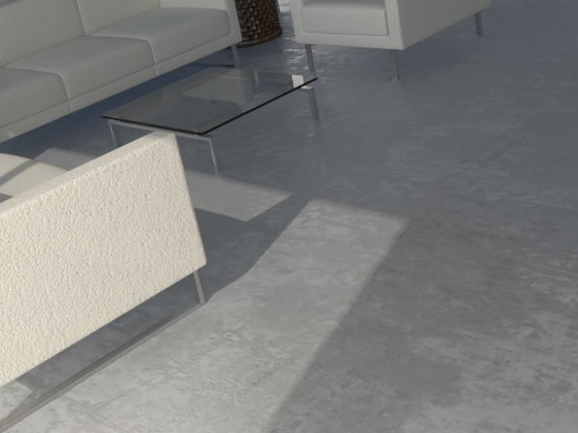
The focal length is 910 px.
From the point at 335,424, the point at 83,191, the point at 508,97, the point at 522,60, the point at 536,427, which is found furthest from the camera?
the point at 522,60

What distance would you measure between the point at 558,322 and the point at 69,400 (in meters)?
1.37

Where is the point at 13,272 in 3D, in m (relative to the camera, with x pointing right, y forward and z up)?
(-0.71, 2.35, -0.14)

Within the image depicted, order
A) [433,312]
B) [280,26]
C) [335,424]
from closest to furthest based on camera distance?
[335,424]
[433,312]
[280,26]

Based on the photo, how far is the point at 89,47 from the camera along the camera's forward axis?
4.91 metres

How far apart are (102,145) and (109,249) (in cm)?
214

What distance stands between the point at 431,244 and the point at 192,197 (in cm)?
115

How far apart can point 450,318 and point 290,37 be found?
3.65m

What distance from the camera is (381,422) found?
222cm

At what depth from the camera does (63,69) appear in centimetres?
463

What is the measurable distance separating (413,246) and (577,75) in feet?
5.57

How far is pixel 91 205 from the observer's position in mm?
2483

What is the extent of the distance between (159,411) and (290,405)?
0.36 metres

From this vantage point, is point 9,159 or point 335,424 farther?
point 9,159

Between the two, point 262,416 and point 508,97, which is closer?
point 262,416

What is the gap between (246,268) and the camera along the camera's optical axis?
10.1ft

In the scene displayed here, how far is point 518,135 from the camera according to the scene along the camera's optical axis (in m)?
3.72

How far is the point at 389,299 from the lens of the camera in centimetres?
273

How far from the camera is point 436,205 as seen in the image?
327 centimetres

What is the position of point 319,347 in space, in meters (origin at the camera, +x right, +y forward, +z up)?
(0.09, 2.57, -0.37)

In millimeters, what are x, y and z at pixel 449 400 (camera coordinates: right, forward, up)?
(398, 2244, -455)

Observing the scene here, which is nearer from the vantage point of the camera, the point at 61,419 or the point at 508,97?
the point at 61,419

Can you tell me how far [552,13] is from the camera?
526 centimetres
